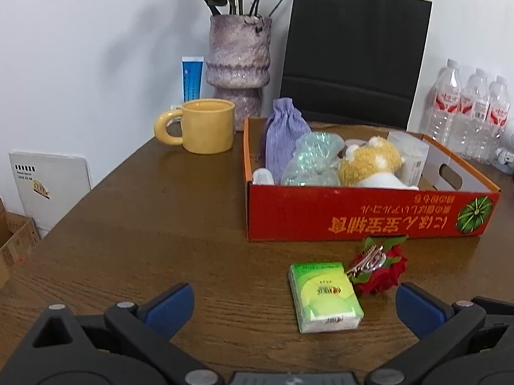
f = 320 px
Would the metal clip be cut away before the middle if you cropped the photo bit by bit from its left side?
No

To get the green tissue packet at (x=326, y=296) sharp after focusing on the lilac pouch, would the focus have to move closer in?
Yes

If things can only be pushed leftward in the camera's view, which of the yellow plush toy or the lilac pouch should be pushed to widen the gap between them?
The lilac pouch

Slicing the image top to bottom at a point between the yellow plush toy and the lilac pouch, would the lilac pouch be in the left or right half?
Left

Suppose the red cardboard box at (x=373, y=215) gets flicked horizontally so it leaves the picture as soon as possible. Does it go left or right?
Right

